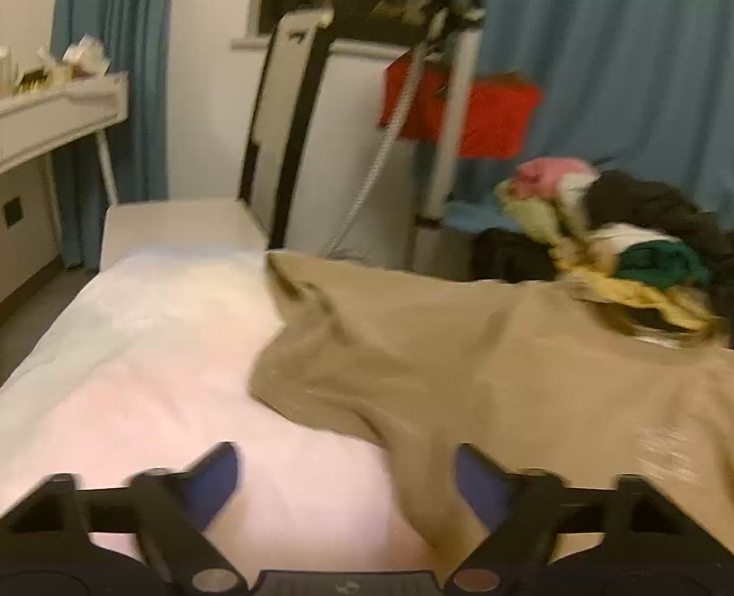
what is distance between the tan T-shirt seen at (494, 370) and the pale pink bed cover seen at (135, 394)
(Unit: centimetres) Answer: 27.1 cm
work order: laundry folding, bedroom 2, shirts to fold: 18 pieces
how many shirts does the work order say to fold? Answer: it says to fold 18 pieces.
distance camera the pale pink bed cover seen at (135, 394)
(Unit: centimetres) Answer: 27.1 cm
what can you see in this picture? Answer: a tan shirt on a bed, a pile of clothes, blue curtains, a white desk, something red hanging up and two gripper fingers.
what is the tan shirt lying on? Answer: it's lying on the bed with the pale pink and white cover.
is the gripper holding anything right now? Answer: doesn't look like it
